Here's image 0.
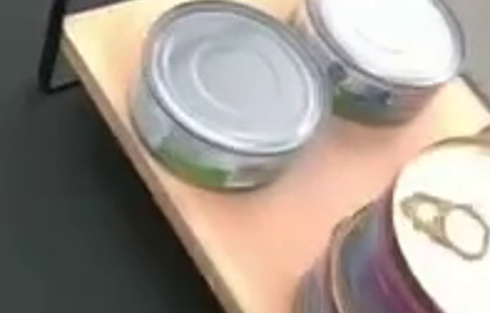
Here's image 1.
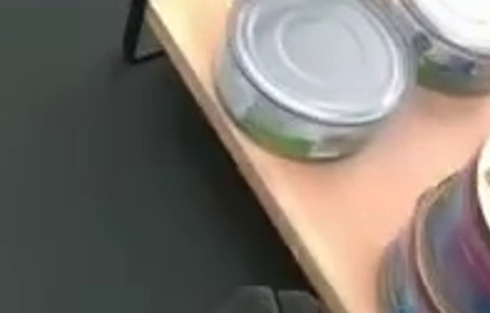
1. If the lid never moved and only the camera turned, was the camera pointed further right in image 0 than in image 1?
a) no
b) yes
b)
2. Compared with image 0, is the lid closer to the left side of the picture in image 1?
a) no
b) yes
a)
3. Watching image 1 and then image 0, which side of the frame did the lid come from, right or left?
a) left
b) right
b)
